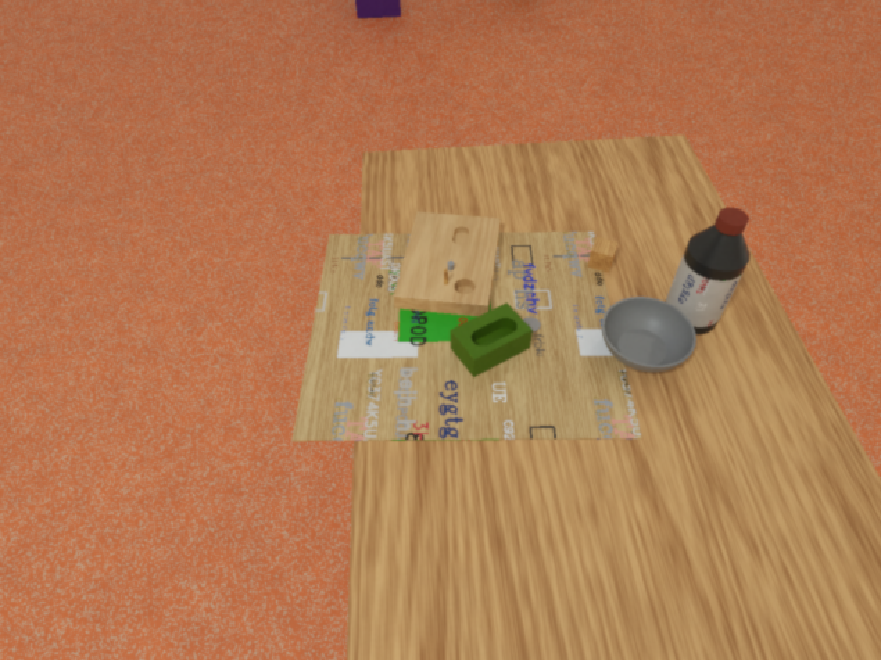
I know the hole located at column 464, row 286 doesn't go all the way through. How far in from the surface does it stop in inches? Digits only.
0.5

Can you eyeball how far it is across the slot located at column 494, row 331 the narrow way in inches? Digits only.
1.0

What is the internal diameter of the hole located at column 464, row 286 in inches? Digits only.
1.0

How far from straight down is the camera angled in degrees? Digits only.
40

